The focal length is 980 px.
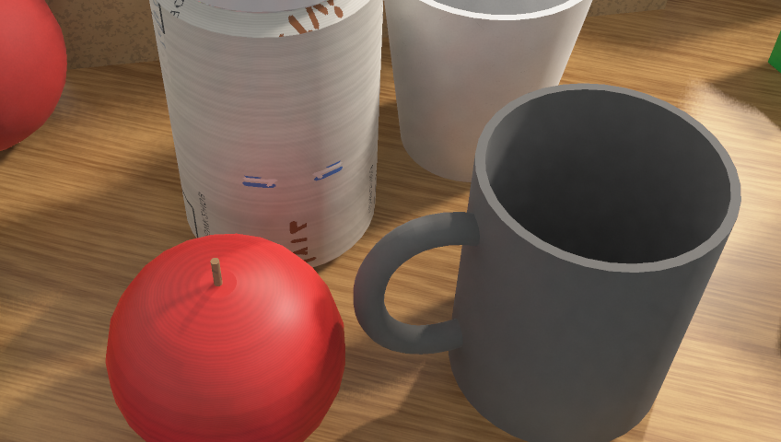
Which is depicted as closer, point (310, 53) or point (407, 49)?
point (310, 53)

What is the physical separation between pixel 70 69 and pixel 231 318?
224 mm

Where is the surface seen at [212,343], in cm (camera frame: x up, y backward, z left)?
(-3.5, -27.8, 5.0)

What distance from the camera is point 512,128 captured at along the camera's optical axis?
311 millimetres

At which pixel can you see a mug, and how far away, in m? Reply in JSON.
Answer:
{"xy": [550, 305], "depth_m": 0.280}

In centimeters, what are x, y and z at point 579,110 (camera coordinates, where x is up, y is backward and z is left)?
(3.6, -31.8, -6.1)

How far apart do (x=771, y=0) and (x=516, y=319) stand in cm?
30.9

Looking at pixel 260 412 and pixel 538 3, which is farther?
pixel 538 3

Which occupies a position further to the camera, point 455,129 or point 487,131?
point 455,129

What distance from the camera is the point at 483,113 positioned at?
1.243ft

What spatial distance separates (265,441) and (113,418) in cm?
7.4

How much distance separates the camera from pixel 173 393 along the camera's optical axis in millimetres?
278

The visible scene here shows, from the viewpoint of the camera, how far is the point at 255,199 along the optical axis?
34.2cm

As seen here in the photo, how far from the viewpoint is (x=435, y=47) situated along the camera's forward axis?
0.357 meters

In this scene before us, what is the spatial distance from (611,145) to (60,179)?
0.741 ft

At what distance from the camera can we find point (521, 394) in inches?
12.46

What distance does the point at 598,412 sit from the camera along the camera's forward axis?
317 mm

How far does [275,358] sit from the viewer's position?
0.924ft
